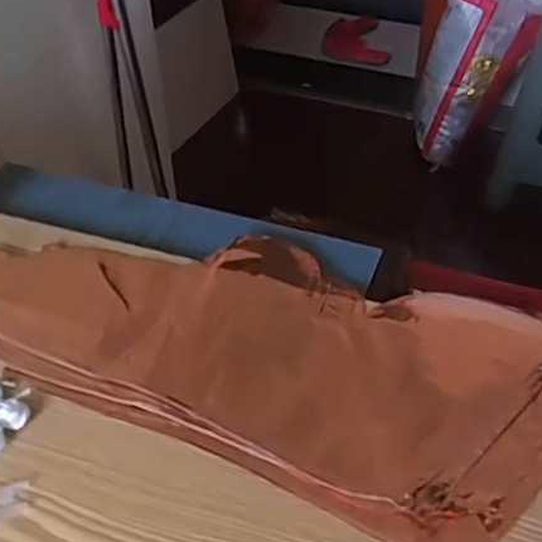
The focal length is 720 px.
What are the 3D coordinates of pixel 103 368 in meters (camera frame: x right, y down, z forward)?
(-0.119, 0.070, 0.526)

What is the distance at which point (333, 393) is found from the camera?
0.50 metres

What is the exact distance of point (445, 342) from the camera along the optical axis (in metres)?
0.54

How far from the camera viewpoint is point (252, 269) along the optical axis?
60.6cm

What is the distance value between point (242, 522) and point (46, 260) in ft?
0.94

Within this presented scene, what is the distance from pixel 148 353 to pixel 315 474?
0.502 feet

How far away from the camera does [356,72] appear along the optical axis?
2.74 m

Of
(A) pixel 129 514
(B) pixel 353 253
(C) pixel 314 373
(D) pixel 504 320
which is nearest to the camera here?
(A) pixel 129 514

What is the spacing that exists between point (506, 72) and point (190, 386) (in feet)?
6.70

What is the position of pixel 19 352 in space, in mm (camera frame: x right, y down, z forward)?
(-183, 59, 540)

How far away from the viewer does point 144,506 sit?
450 millimetres

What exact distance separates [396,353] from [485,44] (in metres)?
1.79

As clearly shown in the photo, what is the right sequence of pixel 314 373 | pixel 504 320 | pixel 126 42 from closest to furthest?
pixel 314 373 < pixel 504 320 < pixel 126 42

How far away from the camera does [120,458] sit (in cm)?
47.5

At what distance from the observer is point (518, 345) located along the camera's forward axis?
0.53m

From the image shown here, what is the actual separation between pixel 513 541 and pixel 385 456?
0.09 m

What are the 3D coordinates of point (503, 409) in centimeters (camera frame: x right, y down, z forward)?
(16.1, 9.6, 49.3)

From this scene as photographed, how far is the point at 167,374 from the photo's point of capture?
515 millimetres

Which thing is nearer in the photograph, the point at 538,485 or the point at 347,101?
the point at 538,485

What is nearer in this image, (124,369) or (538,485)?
(538,485)

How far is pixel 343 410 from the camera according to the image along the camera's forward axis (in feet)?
1.60

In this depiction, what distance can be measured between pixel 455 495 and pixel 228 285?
238 millimetres

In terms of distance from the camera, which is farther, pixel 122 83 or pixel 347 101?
pixel 347 101
